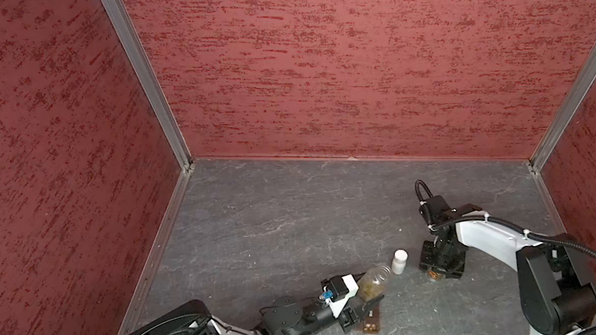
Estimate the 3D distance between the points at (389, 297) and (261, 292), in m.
0.329
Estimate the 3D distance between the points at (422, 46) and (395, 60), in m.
0.076
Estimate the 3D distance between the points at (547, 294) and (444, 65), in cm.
68.1
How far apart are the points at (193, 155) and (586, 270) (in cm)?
117.6
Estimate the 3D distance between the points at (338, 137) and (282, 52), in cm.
33.2
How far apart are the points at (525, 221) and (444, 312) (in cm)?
38.7
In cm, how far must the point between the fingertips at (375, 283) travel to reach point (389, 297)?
20.0
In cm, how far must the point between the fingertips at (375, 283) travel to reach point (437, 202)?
23.1
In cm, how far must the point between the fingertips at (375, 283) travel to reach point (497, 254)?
24.9
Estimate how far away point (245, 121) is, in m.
1.150
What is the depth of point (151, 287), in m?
0.966
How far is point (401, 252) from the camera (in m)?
0.938
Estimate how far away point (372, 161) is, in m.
1.244
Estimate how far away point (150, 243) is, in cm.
108.0
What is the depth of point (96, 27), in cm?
83.6
